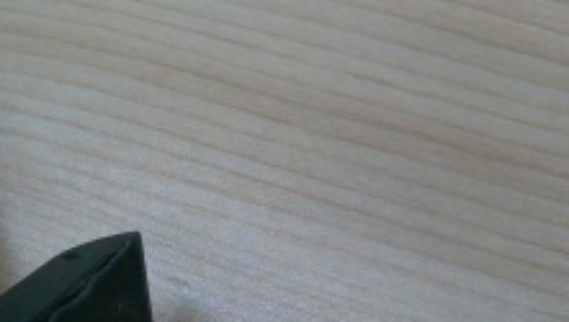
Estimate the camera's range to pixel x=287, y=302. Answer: 9.8 centimeters
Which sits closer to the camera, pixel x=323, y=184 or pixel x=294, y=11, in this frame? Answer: pixel x=323, y=184
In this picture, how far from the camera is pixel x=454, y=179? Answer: 10.6 centimeters
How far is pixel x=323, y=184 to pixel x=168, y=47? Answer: 5.1 centimeters
